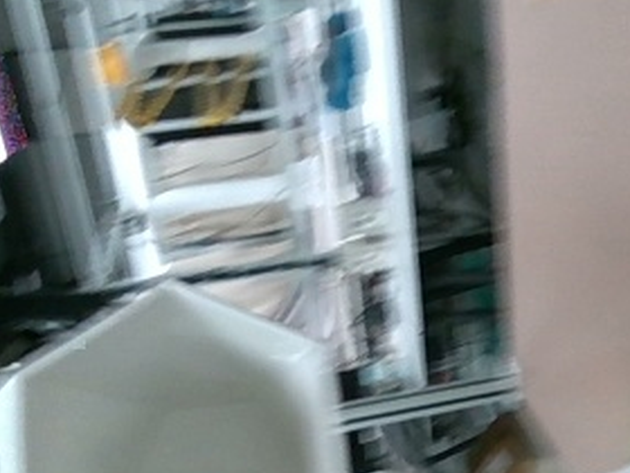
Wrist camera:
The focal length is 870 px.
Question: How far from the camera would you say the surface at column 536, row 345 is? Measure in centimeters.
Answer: about 151 centimeters

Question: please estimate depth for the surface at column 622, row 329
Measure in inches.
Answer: about 43 inches

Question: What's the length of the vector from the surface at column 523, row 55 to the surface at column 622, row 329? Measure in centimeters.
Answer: about 48 centimeters

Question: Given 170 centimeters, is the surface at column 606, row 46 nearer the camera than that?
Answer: yep

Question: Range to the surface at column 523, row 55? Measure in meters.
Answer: about 1.35 meters

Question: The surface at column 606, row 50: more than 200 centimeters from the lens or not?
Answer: nope

